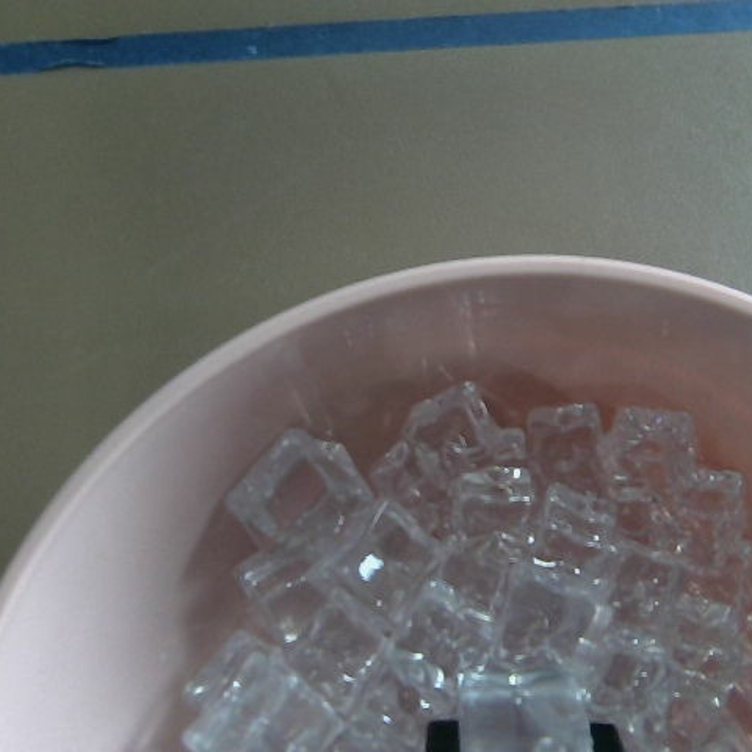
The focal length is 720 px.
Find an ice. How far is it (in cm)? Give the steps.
Pixel: (300, 494)
Edge pixels: (258, 543), (345, 451)
Size in the image = sqrt((345 - 258)**2 + (543 - 451)**2) = 127 px
True size ~ 3.1 cm
Depth = focal length * true size / size in the image = 720 * 3.1 / 127 = 17.6 cm
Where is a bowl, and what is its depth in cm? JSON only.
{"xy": [116, 602], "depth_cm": 15.0}
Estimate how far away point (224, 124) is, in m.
0.227
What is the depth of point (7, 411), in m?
0.220
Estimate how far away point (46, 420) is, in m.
0.220
